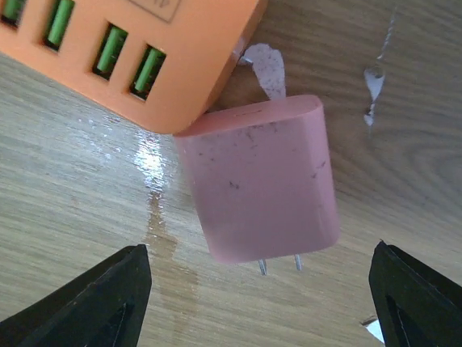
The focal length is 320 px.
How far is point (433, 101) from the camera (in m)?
0.104
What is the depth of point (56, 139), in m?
0.111
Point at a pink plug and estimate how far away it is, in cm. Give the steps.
Location: (255, 160)
Opposite edges: (194, 201), (331, 176)
Apparent size = √((331 − 194)² + (201 − 176)²) = 139 px
Physical size ≈ 3.9 cm
Depth = focal length × physical size / apparent size = 320 × 3.9 / 139 = 9.0 cm
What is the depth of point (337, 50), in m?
0.099
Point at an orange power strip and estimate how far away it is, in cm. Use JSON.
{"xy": [148, 35], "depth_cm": 6.9}
